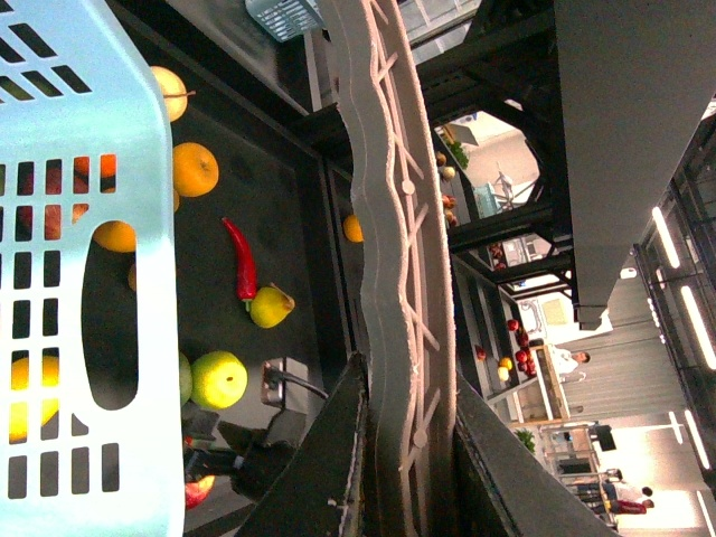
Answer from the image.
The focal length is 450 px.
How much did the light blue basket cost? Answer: I can't tell its price from a photo.
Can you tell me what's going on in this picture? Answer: A robot's wrist camera looks past a long grey-brown gripper part at a dark bin holding assorted fruit and vegetables, with a light blue plastic basket on the left and a bright workspace with more bins and people in the background.
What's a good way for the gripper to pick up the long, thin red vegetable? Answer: Grip it gently around the middle, across its narrow width, so it doesn't get crushed or slip.
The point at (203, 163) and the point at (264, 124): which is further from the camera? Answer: the point at (264, 124)
